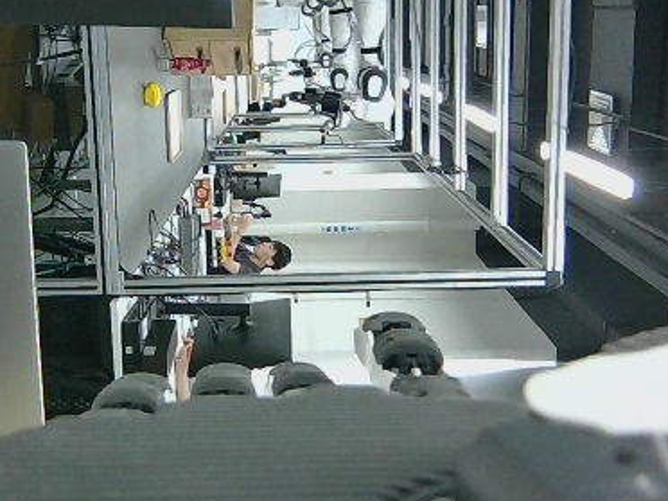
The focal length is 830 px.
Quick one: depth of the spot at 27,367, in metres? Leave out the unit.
0.841
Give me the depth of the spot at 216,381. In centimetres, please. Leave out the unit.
15.0
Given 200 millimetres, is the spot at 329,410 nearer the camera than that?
yep
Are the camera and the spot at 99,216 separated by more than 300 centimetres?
nope
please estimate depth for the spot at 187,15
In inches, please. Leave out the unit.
30.4
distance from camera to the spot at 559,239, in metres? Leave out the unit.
1.851
